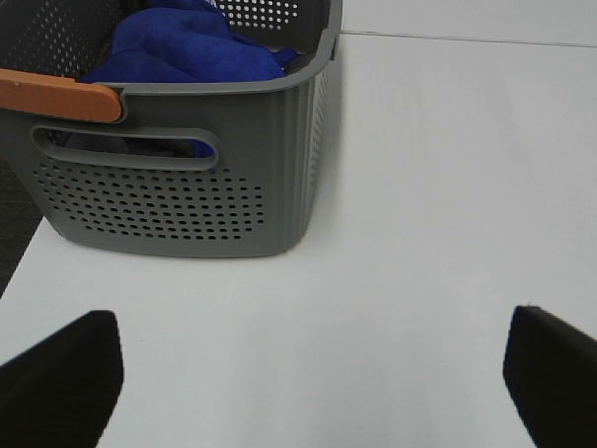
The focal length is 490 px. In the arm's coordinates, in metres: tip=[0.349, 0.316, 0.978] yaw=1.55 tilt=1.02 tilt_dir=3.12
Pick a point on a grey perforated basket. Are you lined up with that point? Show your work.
Grey perforated basket: at (188, 197)
Where the gripper would land if lowered straight down: below the picture
Offset right in the picture ~ -0.088 m
Offset up in the picture ~ 0.184 m
Picture right, in the arm's axes = (cos(yaw), sin(yaw)) = (cos(1.55), sin(1.55)) = (0.021, 1.000)
Picture up, in the arm's axes = (-sin(yaw), cos(yaw)) = (-1.000, 0.021)
Move = offset right * picture right + offset up * picture up = -0.088 * (0.021, 1.000) + 0.184 * (-1.000, 0.021) = (-0.186, -0.084) m
Target = tip + move = (0.349, 0.316) + (-0.186, -0.084) = (0.163, 0.232) m
Distance to move = sqrt((-0.186)**2 + (-0.084)**2) = 0.204 m
Lined up (within 0.02 m)? 0.204 >= 0.02, so no
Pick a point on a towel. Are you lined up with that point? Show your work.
Towel: at (183, 47)
Where the gripper would land if lowered straight down: below the picture
Offset right in the picture ~ -0.120 m
Offset up in the picture ~ 0.367 m
Picture right, in the arm's axes = (cos(yaw), sin(yaw)) = (cos(1.55), sin(1.55)) = (0.021, 1.000)
Picture up, in the arm's axes = (-sin(yaw), cos(yaw)) = (-1.000, 0.021)
Move = offset right * picture right + offset up * picture up = -0.120 * (0.021, 1.000) + 0.367 * (-1.000, 0.021) = (-0.370, -0.112) m
Target = tip + move = (0.349, 0.316) + (-0.370, -0.112) = (-0.021, 0.204) m
Distance to move = sqrt((-0.370)**2 + (-0.112)**2) = 0.387 m
Lined up (within 0.02 m)? 0.387 >= 0.02, so no
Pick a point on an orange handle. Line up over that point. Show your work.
Orange handle: at (59, 97)
Where the gripper would land if lowered straight down: below the picture
Offset right in the picture ~ -0.143 m
Offset up in the picture ~ 0.177 m
Picture right, in the arm's axes = (cos(yaw), sin(yaw)) = (cos(1.55), sin(1.55)) = (0.021, 1.000)
Picture up, in the arm's axes = (-sin(yaw), cos(yaw)) = (-1.000, 0.021)
Move = offset right * picture right + offset up * picture up = -0.143 * (0.021, 1.000) + 0.177 * (-1.000, 0.021) = (-0.180, -0.139) m
Target = tip + move = (0.349, 0.316) + (-0.180, -0.139) = (0.169, 0.177) m
Distance to move = sqrt((-0.180)**2 + (-0.139)**2) = 0.227 m
Lined up before the move (within 0.02 m)? 0.227 >= 0.02, so no
